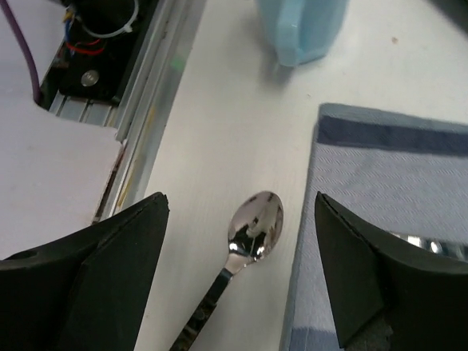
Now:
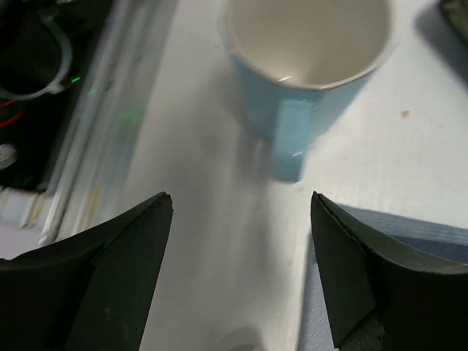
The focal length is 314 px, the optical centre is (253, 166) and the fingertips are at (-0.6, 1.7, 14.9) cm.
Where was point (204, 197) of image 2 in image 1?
[233, 106]
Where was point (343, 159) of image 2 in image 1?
[342, 74]
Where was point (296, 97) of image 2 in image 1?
out of view
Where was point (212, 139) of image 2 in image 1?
[242, 63]
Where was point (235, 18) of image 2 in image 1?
out of view
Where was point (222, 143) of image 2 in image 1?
[249, 66]
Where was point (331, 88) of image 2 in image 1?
out of view
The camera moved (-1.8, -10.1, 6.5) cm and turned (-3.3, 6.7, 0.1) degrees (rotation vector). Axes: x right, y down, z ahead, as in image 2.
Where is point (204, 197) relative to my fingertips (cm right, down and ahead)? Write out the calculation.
Match in image 1: (233, 106)
Lens distortion: small
Corrected for the turn = (233, 106) rotated by (3.3, -6.7, -0.1) degrees = (195, 86)
Disparity in y = 86 - 197 = -111 px
Pixels from centre = 86 - 166 = -80 px
Depth = (focal length * move down - pixels from centre * move ahead) / disparity = (314 * (-10.1) - (-80) * 6.5) / (-111) = (-3171.4 - (-520)) / (-111) = -2651.4 / (-111) = 23.9 cm
Right of the camera = (x - centre x) * depth / focal length = (204 - 253) * 23.9 / 314 = -3.7 cm
Down from the camera = (y - centre y) * depth / focal length = (197 - 166) * 23.9 / 314 = 2.4 cm
Offset = (right, down, depth) - fingertips = (-3.7, 2.4, 23.9) - (-0.6, 1.7, 14.9) = (-3.1, 0.7, 9.0) cm
Is that point where the fingertips would close? no
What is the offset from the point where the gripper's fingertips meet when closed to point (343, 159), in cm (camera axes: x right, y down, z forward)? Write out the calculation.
Match in image 1: (342, 74)
Lens distortion: small
Corrected for the turn = (342, 74) rotated by (3.3, -6.7, -0.1) degrees = (305, 57)
Disparity in y = 57 - 159 = -102 px
Pixels from centre = 57 - 166 = -109 px
Depth = (focal length * move down - pixels from centre * move ahead) / disparity = (314 * (-10.1) - (-109) * 6.5) / (-102) = (-3171.4 - (-708.5)) / (-102) = -2462.9 / (-102) = 24.1 cm
Right of the camera = (x - centre x) * depth / focal length = (343 - 253) * 24.1 / 314 = 6.9 cm
Down from the camera = (y - centre y) * depth / focal length = (159 - 166) * 24.1 / 314 = -0.5 cm
Offset = (right, down, depth) - fingertips = (6.9, -0.5, 24.1) - (-0.6, 1.7, 14.9) = (7.5, -2.2, 9.2) cm
Is that point where the fingertips would close? no
